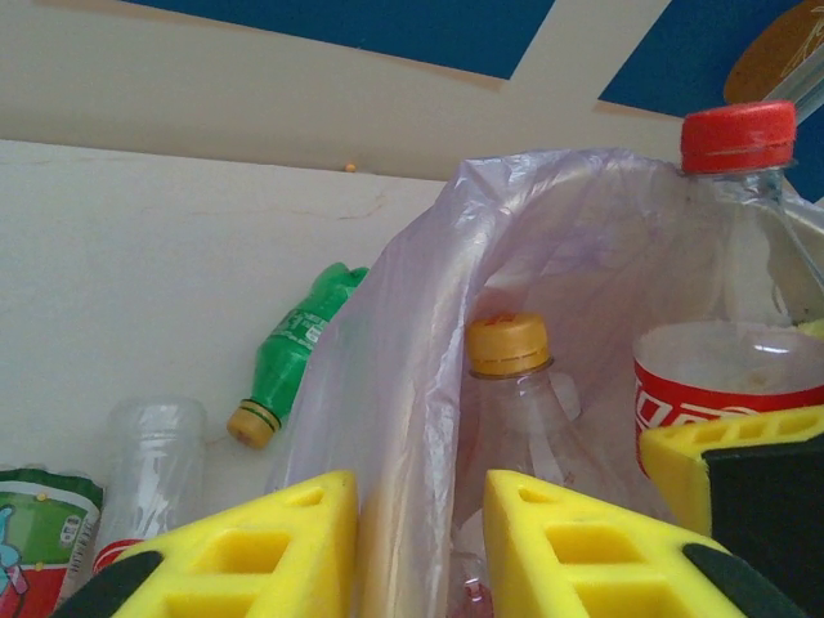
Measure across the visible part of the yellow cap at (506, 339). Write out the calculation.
Physical span ≈ 2.6 cm
Edge pixels: (503, 314), (511, 377)
Span in pixels = √((511 - 503)² + (377 - 314)²) = 64 px
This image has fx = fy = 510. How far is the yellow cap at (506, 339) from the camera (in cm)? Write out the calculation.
Distance from the camera = focal length · physical span / span in pixels = 510 · 2.6 / 64 = 20.7 cm
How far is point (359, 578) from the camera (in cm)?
8.5
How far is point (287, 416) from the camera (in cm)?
35.5
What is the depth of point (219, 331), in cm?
39.8
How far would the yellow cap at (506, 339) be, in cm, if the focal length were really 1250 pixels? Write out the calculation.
Distance from the camera = focal length · physical span / span in pixels = 1250 · 2.6 / 64 = 50.8 cm
